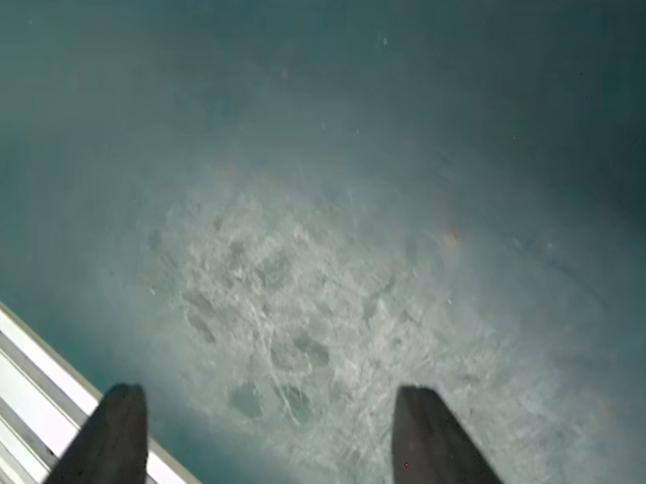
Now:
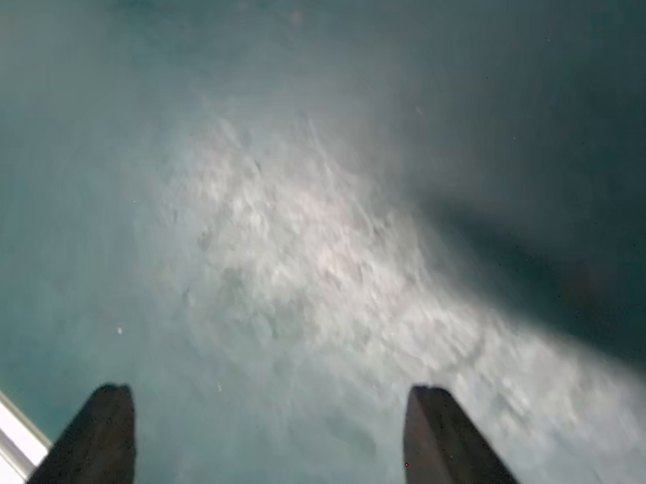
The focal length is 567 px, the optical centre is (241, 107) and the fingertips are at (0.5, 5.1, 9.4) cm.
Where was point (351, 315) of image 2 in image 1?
[314, 266]
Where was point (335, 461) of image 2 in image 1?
[301, 370]
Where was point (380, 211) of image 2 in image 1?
[332, 196]
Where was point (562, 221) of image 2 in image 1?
[441, 196]
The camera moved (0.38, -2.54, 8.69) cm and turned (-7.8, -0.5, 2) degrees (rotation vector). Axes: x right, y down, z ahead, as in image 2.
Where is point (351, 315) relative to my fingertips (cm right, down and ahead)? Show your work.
Same point in image 1: (314, 266)
Lens distortion: small
Corrected for the turn = (314, 266) rotated by (7.8, 0.5, -2) degrees = (321, 183)
Disparity in y = 183 - 315 = -132 px
Pixels from centre = 183 - 107 = 76 px
Depth = (focal length × move down - pixels from centre × move ahead) / disparity = (567 × (-2.54) - 76 × 8.69) / (-132) = (-1440.18 - 660.44) / (-132) = -2100.62 / (-132) = 15.9 cm
Right of the camera ≈ 3.1 cm
Down from the camera ≈ 5.5 cm
From the fingertips = (right, down, depth) - fingertips = (3.1, 5.5, 15.9) - (0.5, 5.1, 9.4) = (2.6, 0.4, 6.5) cm
Between the fingers? no
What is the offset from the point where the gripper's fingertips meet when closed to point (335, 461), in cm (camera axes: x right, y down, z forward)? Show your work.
Same point in image 1: (301, 370)
Lens distortion: small
Corrected for the turn = (301, 370) rotated by (7.8, 0.5, -2) degrees = (310, 279)
Disparity in y = 279 - 461 = -182 px
Pixels from centre = 279 - 107 = 172 px
Depth = (focal length × move down - pixels from centre × move ahead) / disparity = (567 × (-2.54) - 172 × 8.69) / (-182) = (-1440.18 - 1494.68) / (-182) = -2934.86 / (-182) = 16.1 cm
Right of the camera ≈ 2.7 cm
Down from the camera ≈ 9.4 cm
From the fingertips = (right, down, depth) - fingertips = (2.7, 9.4, 16.1) - (0.5, 5.1, 9.4) = (2.2, 4.3, 6.7) cm
Between the fingers? no
